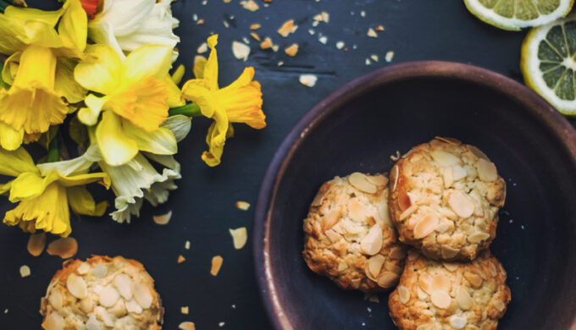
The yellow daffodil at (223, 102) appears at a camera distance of 450 mm.
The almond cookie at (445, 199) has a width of 61 mm.
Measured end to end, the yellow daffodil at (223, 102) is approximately 67 mm.
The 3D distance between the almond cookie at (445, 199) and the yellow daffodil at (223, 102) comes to 128 mm.
